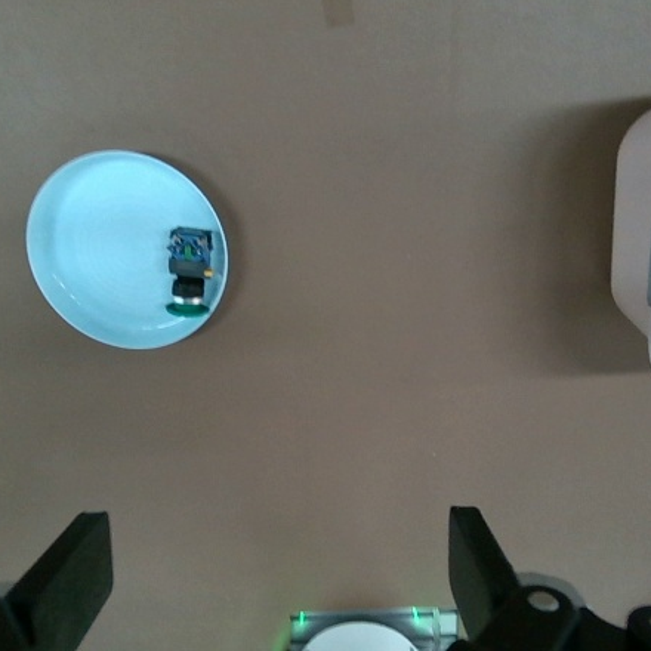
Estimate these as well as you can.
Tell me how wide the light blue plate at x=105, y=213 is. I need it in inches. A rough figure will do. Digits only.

7

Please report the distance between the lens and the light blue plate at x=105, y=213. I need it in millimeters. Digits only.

528

